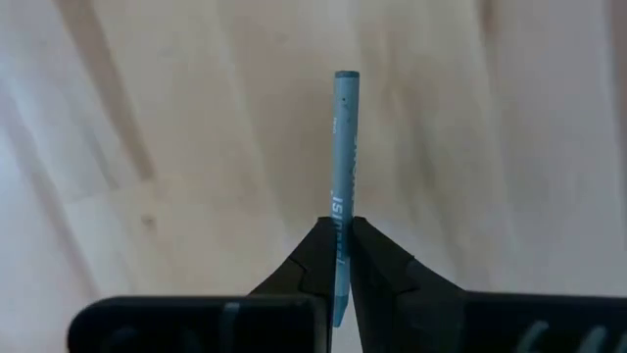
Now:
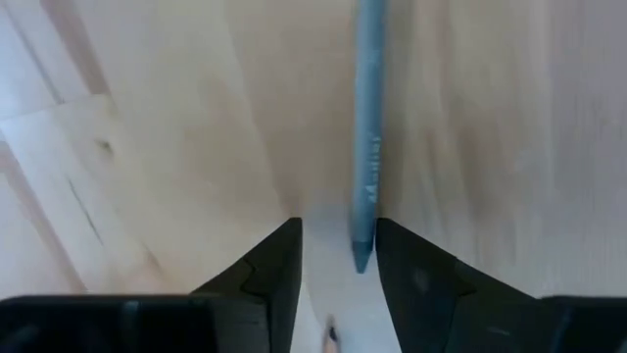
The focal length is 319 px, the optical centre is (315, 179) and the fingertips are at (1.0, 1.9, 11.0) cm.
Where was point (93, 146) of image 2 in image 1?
[139, 221]
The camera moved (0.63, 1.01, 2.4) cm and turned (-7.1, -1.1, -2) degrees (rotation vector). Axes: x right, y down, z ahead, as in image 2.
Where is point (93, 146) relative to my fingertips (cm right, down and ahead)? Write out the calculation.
In image 1: (139, 221)
Lens distortion: small
Corrected for the turn = (139, 221) rotated by (7.1, 1.1, 2) degrees = (148, 175)
Shift in x = 148 - 93 = 55 px
Pixels from centre = 148 - 315 = -167 px
Depth = (focal length × move right - pixels from centre × move ahead) / shift = (319 × 0.63 - (-167) × 2.4) / 55 = (200.97 - (-400.8)) / 55 = 601.77 / 55 = 10.9 cm
Right of the camera = (x - centre x) × depth / focal length = (93 - 315) × 10.9 / 319 = -7.6 cm
Down from the camera = (y - centre y) × depth / focal length = (146 - 179) × 10.9 / 319 = -1.1 cm
Offset = (right, down, depth) - fingertips = (-7.6, -1.1, 10.9) - (1.0, 1.9, 11.0) = (-8.6, -3.0, -0.1) cm
Between the fingers? no
